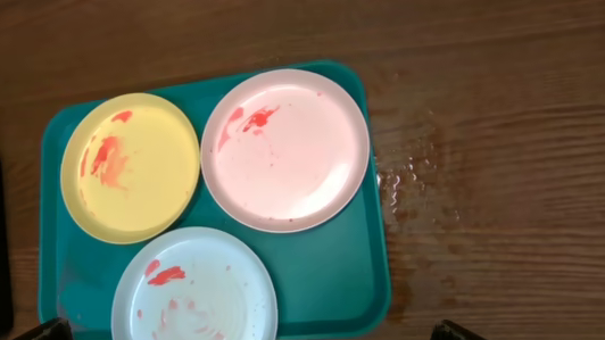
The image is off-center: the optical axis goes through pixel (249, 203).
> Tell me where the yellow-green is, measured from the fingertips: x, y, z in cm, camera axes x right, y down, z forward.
(-14.8, -8.1, 36.6)
